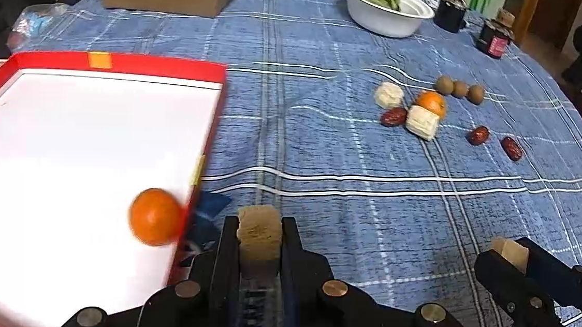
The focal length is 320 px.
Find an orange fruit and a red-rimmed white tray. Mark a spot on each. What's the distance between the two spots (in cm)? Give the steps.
Orange fruit: pixel (156, 212), depth ≈ 17.0 cm
Red-rimmed white tray: pixel (61, 140), depth ≈ 23.6 cm
Difference in the image plane ≈ 11.6 cm
Depth difference = 23.6 - 17.0 = 6.6 cm
Total distance = √(difference in the image plane² + depth difference²) = √(11.6² + 6.6²) = 13.3 cm
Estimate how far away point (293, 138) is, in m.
0.254
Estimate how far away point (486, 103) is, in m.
0.329
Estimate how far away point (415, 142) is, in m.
0.269
